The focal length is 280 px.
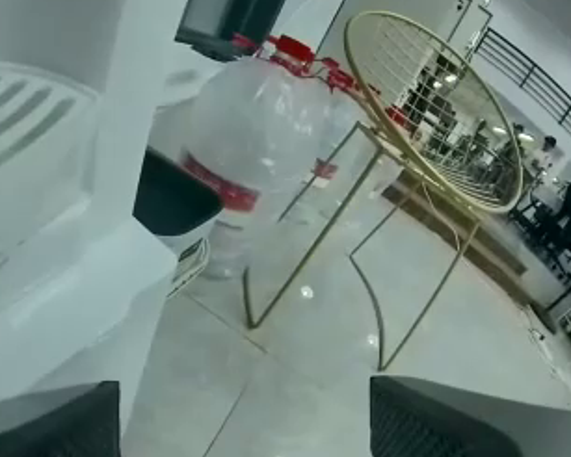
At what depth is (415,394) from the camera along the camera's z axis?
7.2 centimetres

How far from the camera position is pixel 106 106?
6.7cm

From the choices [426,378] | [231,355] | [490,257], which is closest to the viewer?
[231,355]

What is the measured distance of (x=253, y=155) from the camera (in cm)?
48.4

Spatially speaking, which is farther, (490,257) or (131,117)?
(490,257)

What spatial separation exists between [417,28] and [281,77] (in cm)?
50.0

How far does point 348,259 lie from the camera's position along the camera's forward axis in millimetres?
1021

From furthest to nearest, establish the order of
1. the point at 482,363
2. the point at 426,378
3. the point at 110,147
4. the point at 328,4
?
the point at 328,4, the point at 482,363, the point at 426,378, the point at 110,147

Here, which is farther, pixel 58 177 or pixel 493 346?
pixel 493 346

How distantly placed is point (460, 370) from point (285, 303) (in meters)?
0.70

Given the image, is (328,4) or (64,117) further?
(328,4)

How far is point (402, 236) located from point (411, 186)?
0.77 meters

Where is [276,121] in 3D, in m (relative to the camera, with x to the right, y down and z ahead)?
(-0.013, -0.181, 0.462)

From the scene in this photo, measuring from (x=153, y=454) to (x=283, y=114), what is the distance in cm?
57.6

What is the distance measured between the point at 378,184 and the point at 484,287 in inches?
47.43

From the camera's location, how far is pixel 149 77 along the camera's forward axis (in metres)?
0.08

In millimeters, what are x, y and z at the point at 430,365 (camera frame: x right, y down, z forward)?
(463, 415, 785)

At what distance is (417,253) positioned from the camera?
1.44 metres

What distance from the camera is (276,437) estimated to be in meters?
0.42

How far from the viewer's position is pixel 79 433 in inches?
2.08

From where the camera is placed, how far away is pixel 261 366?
517mm

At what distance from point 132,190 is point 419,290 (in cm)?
122.6

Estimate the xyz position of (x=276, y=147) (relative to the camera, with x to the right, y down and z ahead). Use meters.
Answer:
(-0.014, -0.140, 0.480)
